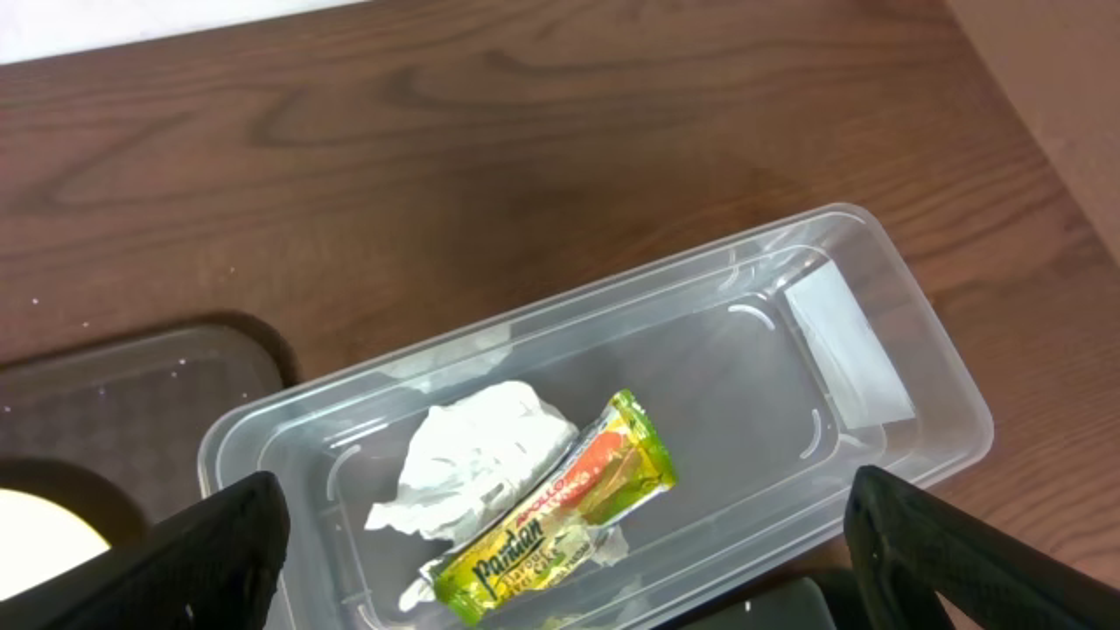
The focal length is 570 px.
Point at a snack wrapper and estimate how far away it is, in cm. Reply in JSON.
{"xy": [613, 473], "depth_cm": 28.1}
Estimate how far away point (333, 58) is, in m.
0.388
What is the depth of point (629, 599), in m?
0.296
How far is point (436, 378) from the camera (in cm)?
29.1
